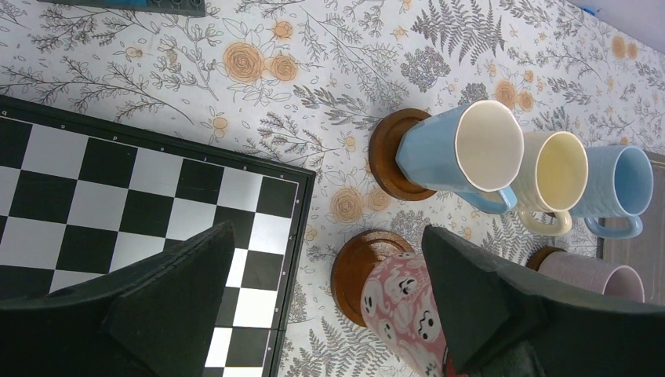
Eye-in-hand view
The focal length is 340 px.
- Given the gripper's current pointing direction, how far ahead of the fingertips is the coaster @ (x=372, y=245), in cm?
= 11.4
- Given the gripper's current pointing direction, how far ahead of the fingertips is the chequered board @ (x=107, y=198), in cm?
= 8.8
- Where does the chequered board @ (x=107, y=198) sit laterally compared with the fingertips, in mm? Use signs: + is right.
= -182
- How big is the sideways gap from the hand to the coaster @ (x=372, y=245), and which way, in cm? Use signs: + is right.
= 4.5
